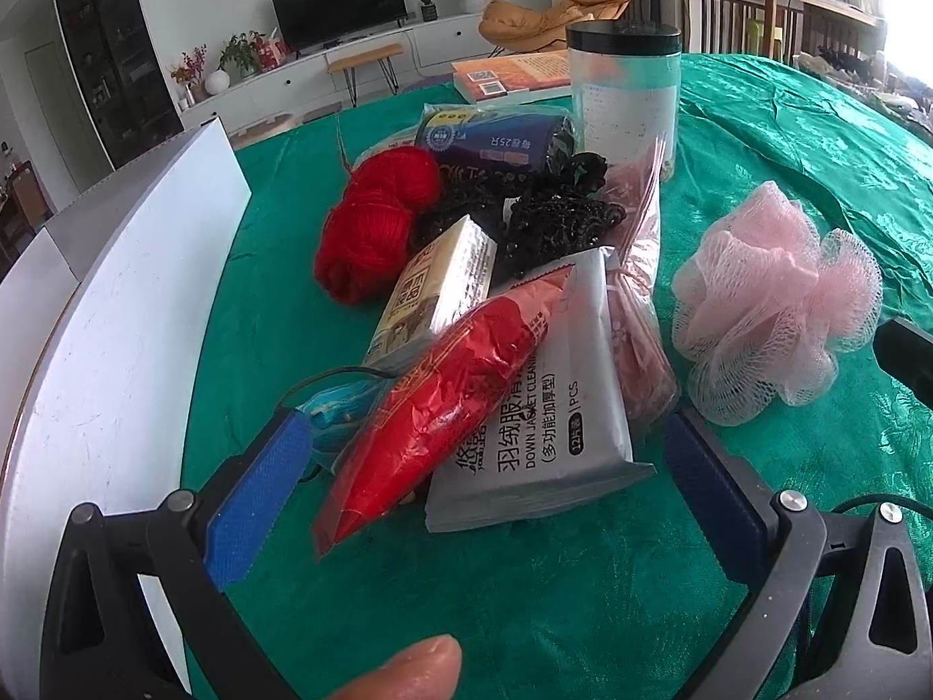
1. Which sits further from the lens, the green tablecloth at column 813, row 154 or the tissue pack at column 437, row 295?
The green tablecloth
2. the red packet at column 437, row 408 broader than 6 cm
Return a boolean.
False
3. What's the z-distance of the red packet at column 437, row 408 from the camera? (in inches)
5.2 in
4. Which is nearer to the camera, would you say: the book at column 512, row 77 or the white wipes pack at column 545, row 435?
The white wipes pack
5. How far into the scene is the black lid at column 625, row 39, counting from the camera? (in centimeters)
22.0 cm
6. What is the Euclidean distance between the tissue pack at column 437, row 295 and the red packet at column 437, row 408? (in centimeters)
5.1 cm
